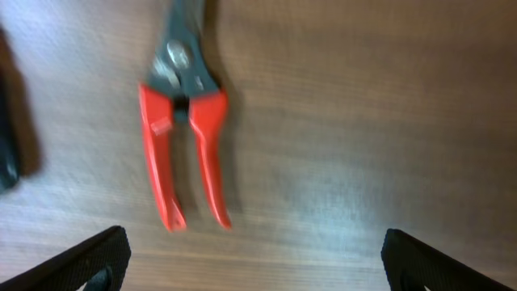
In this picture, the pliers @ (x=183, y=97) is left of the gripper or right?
Should be left.

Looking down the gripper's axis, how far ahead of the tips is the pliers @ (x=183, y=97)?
Still 79 millimetres.

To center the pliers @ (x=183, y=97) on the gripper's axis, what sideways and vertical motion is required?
Move the gripper 43 millimetres to the left and 33 millimetres up.

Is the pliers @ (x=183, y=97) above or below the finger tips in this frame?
The pliers @ (x=183, y=97) appears above the finger tips in the frame.

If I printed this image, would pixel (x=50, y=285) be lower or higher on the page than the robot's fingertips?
Pixel (x=50, y=285) is lower in the image.

